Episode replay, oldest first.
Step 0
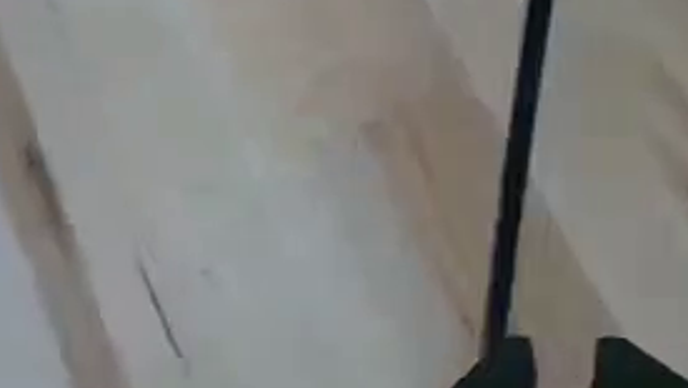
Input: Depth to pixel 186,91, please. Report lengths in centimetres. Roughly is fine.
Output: Maybe 19 cm.
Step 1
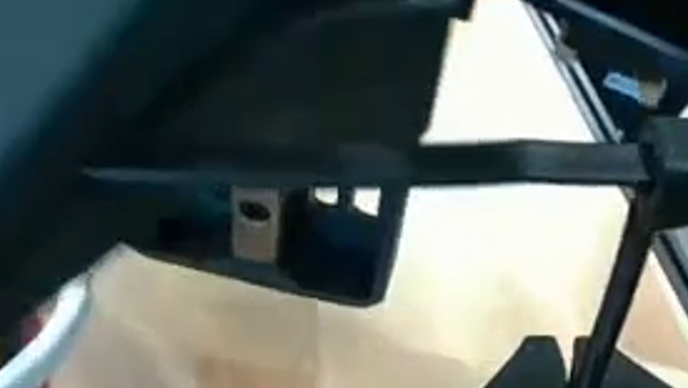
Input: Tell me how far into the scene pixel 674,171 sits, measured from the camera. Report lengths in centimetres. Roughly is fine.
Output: Roughly 8 cm.
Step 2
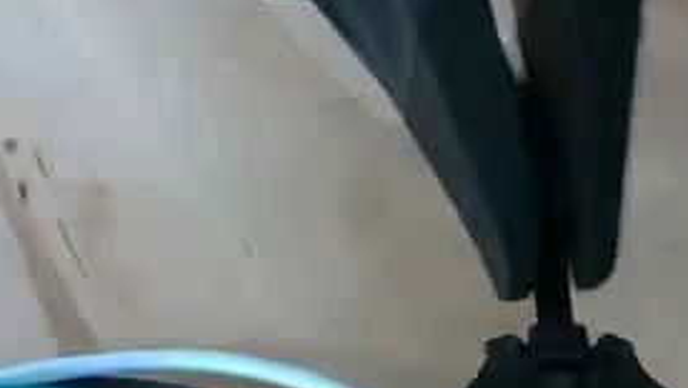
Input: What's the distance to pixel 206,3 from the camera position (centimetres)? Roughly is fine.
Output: About 29 cm.
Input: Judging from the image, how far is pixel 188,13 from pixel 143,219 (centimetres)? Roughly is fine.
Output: Looks like 9 cm.
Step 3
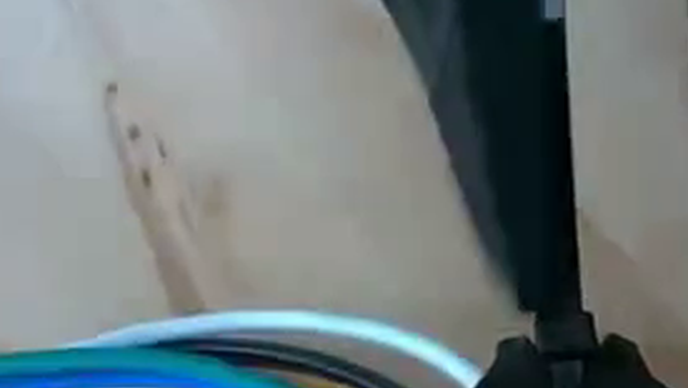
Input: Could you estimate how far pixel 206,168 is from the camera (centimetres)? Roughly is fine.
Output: Somewhere near 25 cm.
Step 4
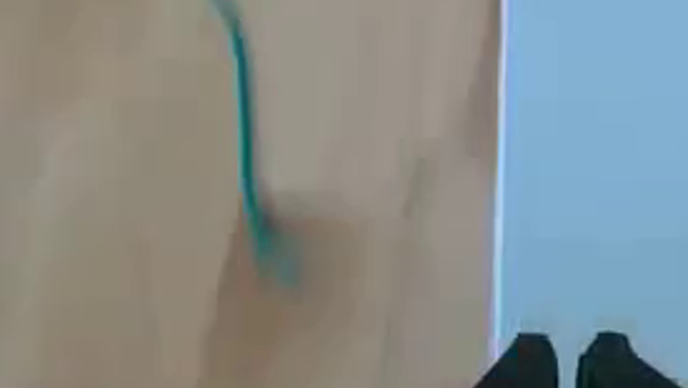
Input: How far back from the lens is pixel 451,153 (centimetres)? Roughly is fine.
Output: Roughly 23 cm.
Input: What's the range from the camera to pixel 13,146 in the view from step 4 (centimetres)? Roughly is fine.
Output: The camera is 25 cm from pixel 13,146 in the view from step 4.
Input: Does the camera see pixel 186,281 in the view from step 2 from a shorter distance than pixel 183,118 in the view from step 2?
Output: Yes.
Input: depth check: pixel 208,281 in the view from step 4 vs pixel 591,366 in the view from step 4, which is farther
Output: pixel 208,281 in the view from step 4
